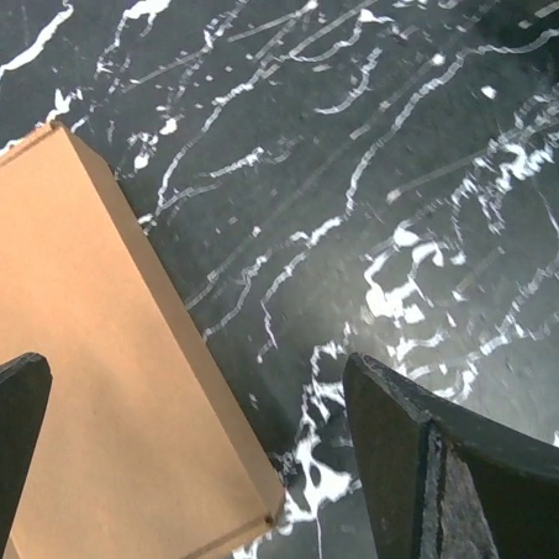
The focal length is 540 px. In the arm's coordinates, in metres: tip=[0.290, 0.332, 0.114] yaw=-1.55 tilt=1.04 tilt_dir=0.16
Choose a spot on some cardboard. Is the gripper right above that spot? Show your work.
Cardboard: at (28, 274)
Going straight down, the gripper lands at: (252, 370)
Offset right in the picture ≈ -0.079 m
Offset up in the picture ≈ 0.038 m
Picture right, in the arm's axes = (cos(yaw), sin(yaw)) = (cos(-1.55), sin(-1.55)) = (0.021, -1.000)
Picture up, in the arm's axes = (-sin(yaw), cos(yaw)) = (1.000, 0.021)
Move = offset right * picture right + offset up * picture up = -0.079 * (0.021, -1.000) + 0.038 * (1.000, 0.021) = (0.036, 0.080) m
Goal = tip + move = (0.290, 0.332) + (0.036, 0.080) = (0.326, 0.412) m
Distance to move = sqrt(0.036^2 + 0.080^2) = 0.088 m
Lined up (within 0.02 m)? 0.088 >= 0.02, so no
